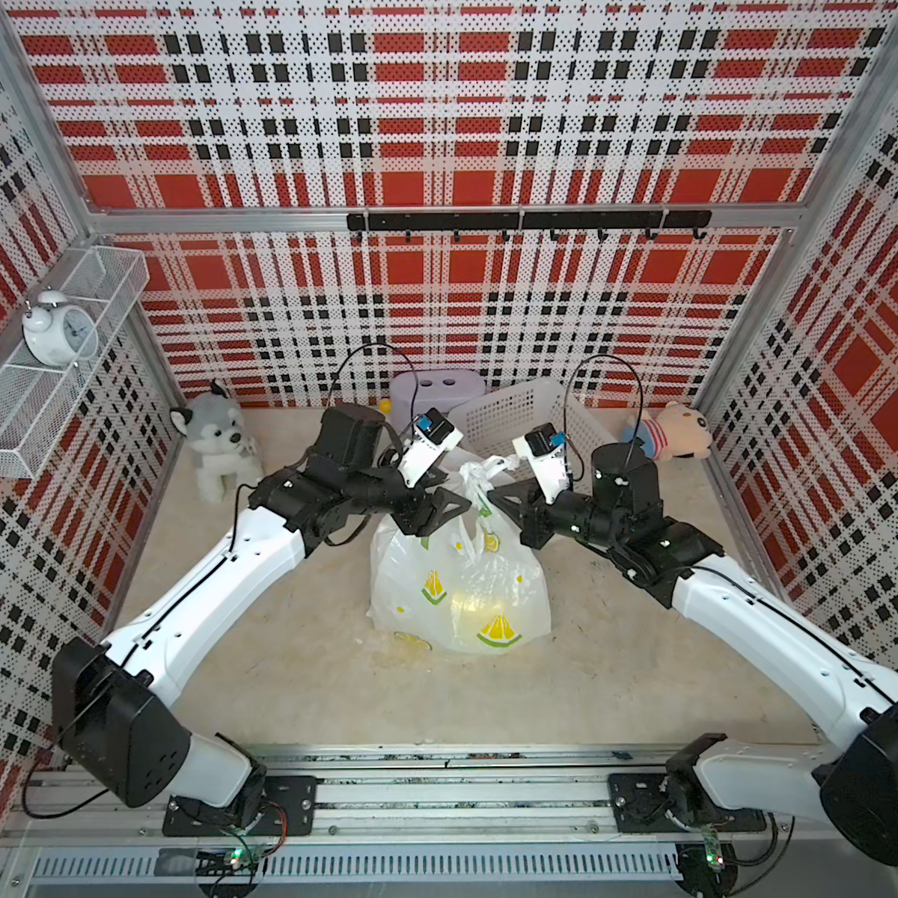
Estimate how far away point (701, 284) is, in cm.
104.1
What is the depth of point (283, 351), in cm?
115.9
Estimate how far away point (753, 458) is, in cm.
110.4
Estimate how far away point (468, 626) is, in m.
0.842
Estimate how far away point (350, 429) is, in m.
0.566
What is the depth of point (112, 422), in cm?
101.1
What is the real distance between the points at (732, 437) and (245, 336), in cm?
105.3
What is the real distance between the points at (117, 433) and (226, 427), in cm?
22.7
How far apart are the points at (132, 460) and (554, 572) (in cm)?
83.9
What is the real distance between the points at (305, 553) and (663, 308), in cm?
89.3
